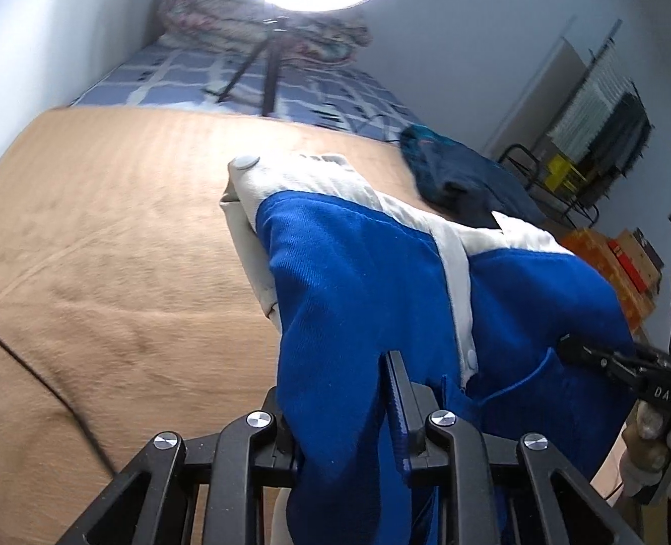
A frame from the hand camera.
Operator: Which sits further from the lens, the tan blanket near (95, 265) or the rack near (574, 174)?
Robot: rack
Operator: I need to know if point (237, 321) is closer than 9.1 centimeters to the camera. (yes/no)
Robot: No.
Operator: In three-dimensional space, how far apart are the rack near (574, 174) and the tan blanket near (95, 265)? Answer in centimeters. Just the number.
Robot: 258.1
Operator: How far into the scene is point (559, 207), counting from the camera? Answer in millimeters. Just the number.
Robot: 2370
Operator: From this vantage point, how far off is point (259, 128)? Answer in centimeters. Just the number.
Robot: 45.1
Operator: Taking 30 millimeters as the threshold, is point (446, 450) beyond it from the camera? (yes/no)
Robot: Yes.
